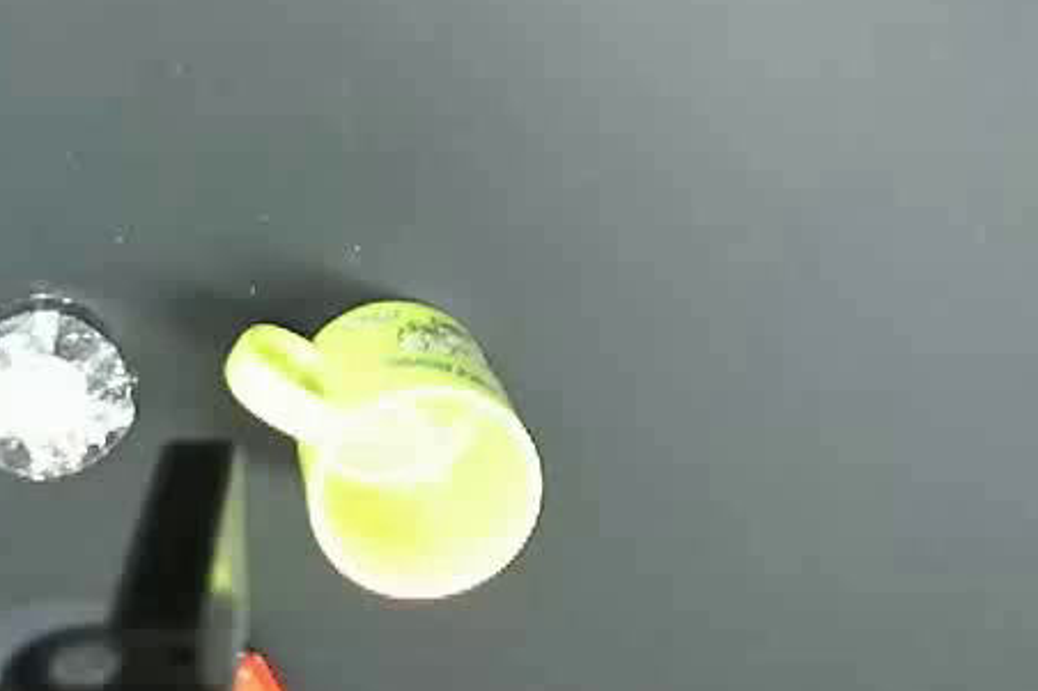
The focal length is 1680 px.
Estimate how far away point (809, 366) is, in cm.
73.6
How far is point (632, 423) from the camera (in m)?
0.73
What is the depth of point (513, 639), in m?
0.76
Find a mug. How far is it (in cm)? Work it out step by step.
Location: (425, 483)
Edges: (328, 320), (479, 585)
Span in the image = sqrt((479 - 328)^2 + (585 - 320)^2) = 305 px
Actual span: about 12.1 cm
Distance = focal length * actual span / span in the image = 1680 * 12.1 / 305 = 66.6 cm
